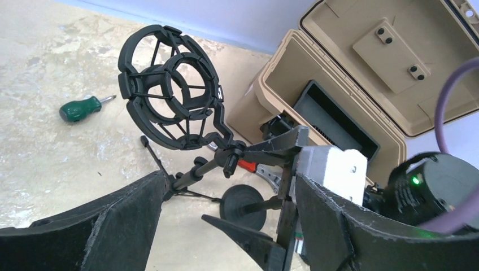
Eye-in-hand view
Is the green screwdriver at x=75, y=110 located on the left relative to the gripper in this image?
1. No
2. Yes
2.

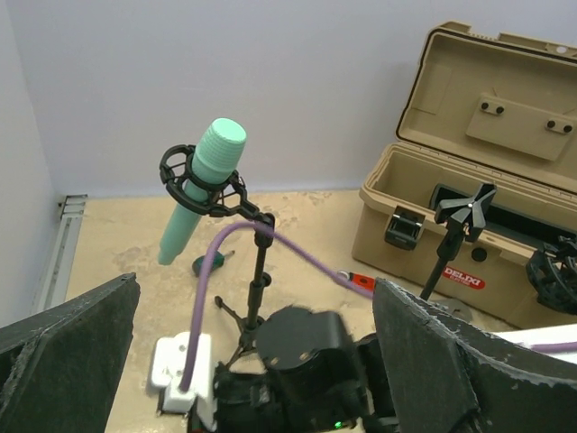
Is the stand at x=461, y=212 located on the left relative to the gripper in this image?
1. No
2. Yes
1.

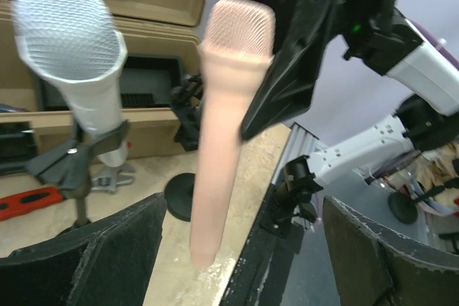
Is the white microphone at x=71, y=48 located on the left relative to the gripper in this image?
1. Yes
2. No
1.

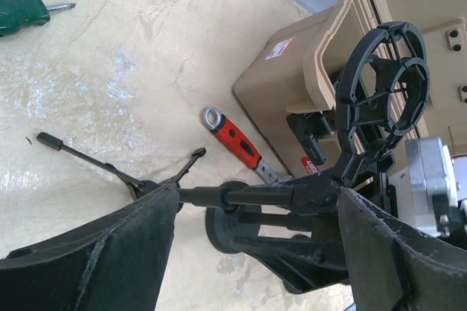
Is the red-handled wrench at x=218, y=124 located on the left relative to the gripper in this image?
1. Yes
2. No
1.

